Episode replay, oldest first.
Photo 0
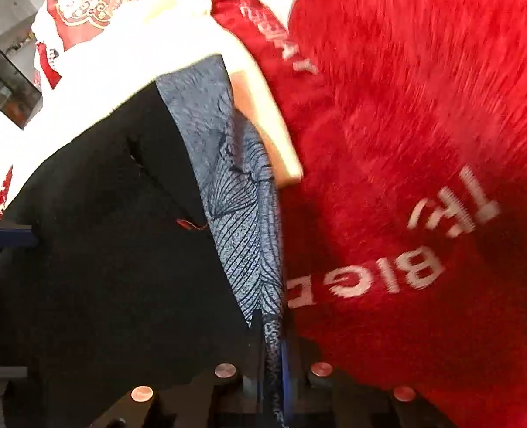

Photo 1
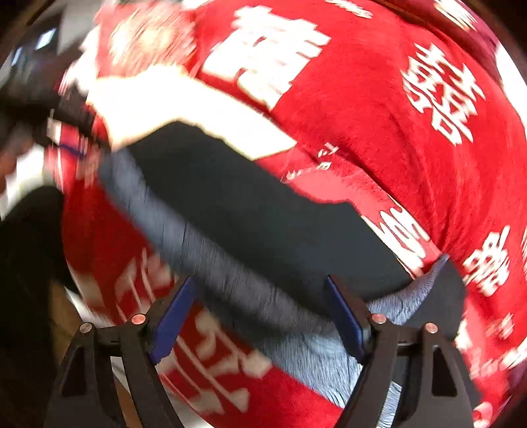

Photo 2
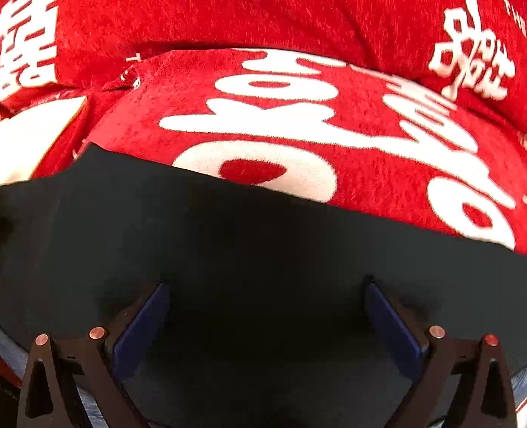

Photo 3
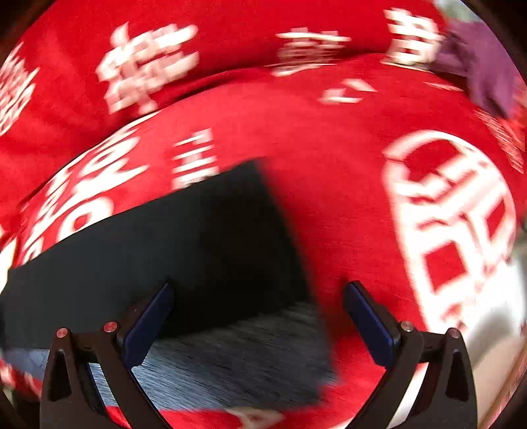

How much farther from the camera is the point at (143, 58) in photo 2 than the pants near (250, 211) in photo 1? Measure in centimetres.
5.4
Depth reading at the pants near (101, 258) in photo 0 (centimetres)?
13.5
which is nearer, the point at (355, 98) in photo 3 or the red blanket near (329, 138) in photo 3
red blanket near (329, 138) in photo 3
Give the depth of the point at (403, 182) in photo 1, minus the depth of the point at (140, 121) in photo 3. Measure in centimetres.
7.4
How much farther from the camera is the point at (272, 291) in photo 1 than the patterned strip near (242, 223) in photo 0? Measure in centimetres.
4.1
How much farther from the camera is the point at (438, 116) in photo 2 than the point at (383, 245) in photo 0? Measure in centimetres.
8.3
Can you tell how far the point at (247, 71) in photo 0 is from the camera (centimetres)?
20.6
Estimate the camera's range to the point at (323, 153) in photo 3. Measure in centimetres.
19.2
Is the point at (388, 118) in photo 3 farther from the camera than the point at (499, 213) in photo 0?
yes
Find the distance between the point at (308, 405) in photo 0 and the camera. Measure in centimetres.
6.1
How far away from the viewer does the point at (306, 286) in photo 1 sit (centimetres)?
17.8
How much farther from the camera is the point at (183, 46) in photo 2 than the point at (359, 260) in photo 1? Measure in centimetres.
5.0
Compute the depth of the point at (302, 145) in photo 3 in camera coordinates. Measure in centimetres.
20.2
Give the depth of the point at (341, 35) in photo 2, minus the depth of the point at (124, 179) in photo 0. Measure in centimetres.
6.7
